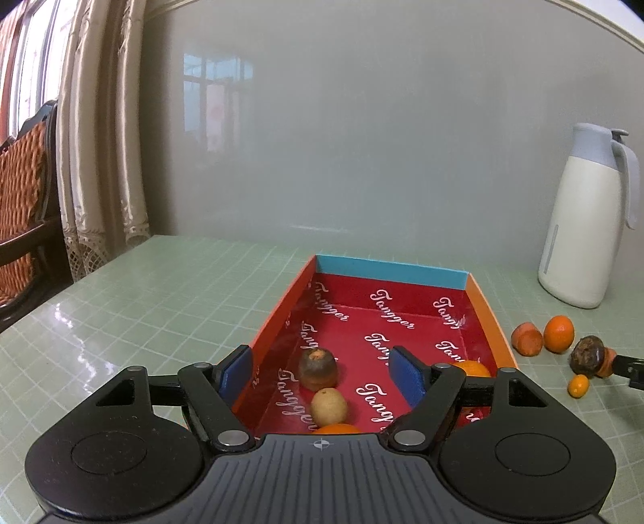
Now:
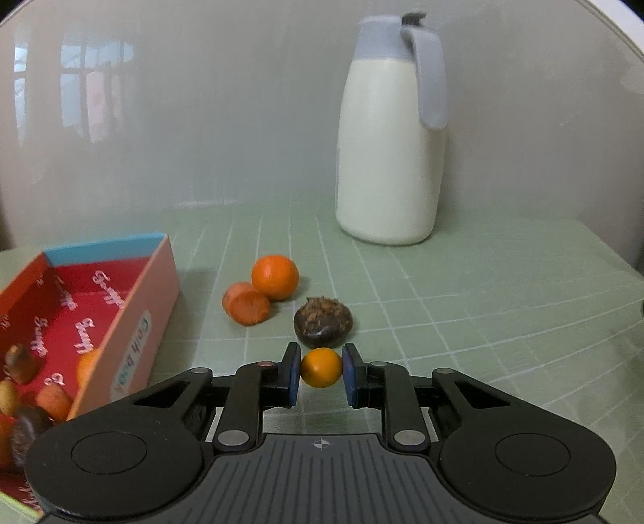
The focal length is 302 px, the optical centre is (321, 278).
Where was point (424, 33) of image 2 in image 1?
[630, 151]
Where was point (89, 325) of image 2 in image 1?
[382, 339]
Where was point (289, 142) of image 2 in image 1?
[506, 207]
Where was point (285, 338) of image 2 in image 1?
[552, 366]
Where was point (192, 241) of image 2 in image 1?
hidden
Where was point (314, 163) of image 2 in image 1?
[521, 228]
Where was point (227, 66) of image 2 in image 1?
[465, 127]
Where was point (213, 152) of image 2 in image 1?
[444, 201]
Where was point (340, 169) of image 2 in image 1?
[555, 241]
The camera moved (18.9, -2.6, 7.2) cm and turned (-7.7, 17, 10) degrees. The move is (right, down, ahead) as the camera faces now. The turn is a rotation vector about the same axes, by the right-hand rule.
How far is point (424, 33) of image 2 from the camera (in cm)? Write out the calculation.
Same point in image 1: (630, 151)
Lens distortion: too large to triangulate
Depth ≈ 19.3 cm
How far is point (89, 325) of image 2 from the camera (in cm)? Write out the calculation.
Same point in image 1: (382, 339)
Lens distortion: too large to triangulate
Depth ≈ 21.1 cm
